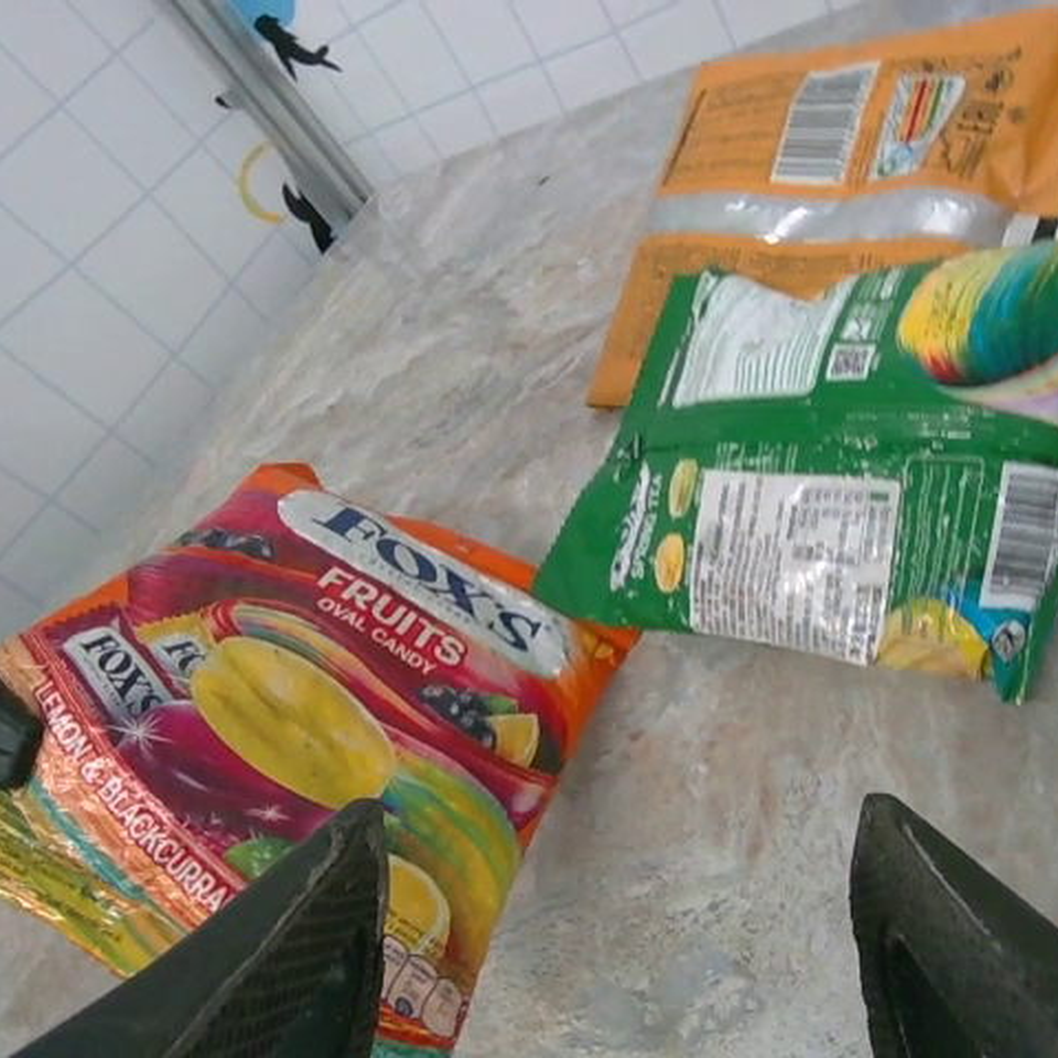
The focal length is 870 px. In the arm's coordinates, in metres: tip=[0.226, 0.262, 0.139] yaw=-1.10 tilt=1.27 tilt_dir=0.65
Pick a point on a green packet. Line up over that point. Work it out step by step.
Green packet: at (882, 486)
Where the gripper would land: below the image
Error right in the image ≈ 0.028 m
Error up in the image ≈ 0.126 m
Image right, in the arm's axes = (cos(yaw), sin(yaw)) = (cos(-1.10), sin(-1.10)) = (0.454, -0.891)
Image up, in the arm's axes = (-sin(yaw), cos(yaw)) = (0.891, 0.454)
Move = error right * image right + error up * image up = 0.028 * (0.454, -0.891) + 0.126 * (0.891, 0.454) = (0.125, 0.032) m
Target = tip + move = (0.226, 0.262) + (0.125, 0.032) = (0.351, 0.294) m
Length of the move = sqrt(0.125^2 + 0.032^2) = 0.129 m
Lined up before moving (within 0.02 m)? 0.129 >= 0.02, so no
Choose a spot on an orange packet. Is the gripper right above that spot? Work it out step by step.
Orange packet: at (882, 155)
Where the gripper would land: below the image
Error right in the image ≈ 0.063 m
Error up in the image ≈ 0.256 m
Image right, in the arm's axes = (cos(yaw), sin(yaw)) = (cos(-1.10), sin(-1.10)) = (0.454, -0.891)
Image up, in the arm's axes = (-sin(yaw), cos(yaw)) = (0.891, 0.454)
Move = error right * image right + error up * image up = 0.063 * (0.454, -0.891) + 0.256 * (0.891, 0.454) = (0.257, 0.060) m
Target = tip + move = (0.226, 0.262) + (0.257, 0.060) = (0.483, 0.322) m
Length of the move = sqrt(0.257^2 + 0.060^2) = 0.264 m
Lined up (within 0.02 m)? 0.264 >= 0.02, so no
